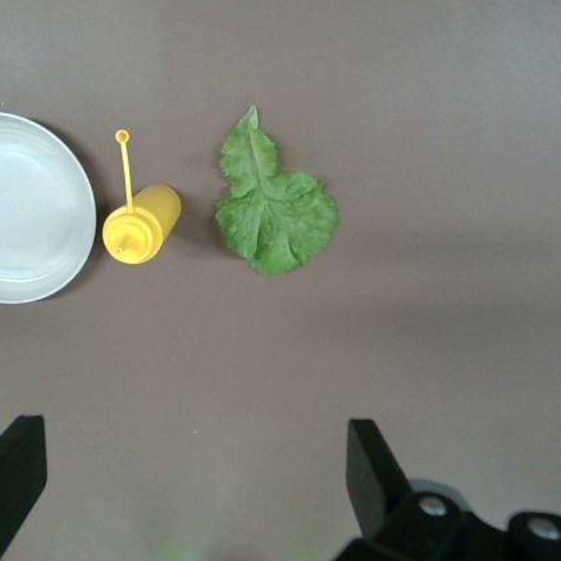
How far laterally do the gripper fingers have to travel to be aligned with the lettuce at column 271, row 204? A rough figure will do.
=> Right: 5 centimetres
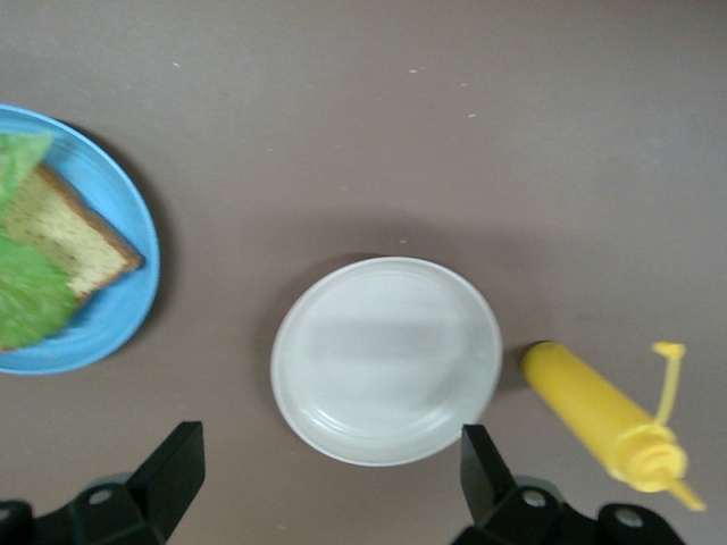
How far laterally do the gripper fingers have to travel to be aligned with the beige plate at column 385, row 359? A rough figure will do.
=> Right: 3 centimetres
